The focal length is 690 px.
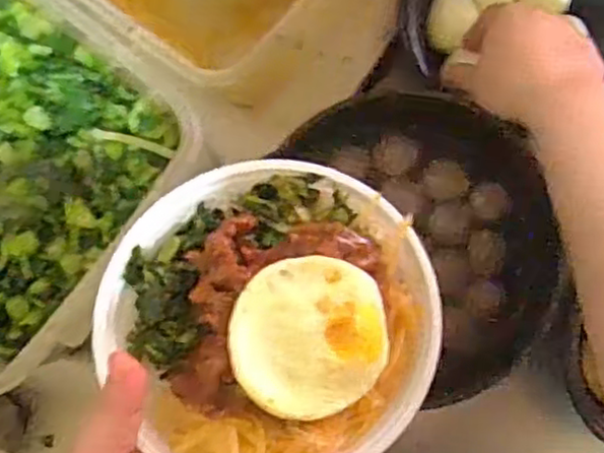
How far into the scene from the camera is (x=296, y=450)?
338mm

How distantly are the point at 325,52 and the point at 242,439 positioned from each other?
0.957 feet

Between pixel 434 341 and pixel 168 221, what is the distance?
14.5 centimetres

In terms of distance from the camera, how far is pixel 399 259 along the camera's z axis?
0.362m

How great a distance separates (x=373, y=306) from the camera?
13.12 inches

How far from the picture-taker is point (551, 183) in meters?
0.367

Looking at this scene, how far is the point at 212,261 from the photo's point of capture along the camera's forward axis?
342 millimetres

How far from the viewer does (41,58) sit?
489 millimetres

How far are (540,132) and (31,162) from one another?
33.4 cm

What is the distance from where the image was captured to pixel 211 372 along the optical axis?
337 mm

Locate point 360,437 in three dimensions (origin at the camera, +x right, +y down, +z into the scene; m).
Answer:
(0.032, 0.109, 0.353)

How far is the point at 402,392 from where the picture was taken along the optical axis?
35.3 centimetres

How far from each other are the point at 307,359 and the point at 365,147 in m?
0.218

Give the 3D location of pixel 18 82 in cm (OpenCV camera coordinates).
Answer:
(-17.8, -9.1, 50.5)

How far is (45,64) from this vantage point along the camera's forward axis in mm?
487

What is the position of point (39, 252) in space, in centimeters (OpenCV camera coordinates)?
(-16.6, 1.9, 49.6)
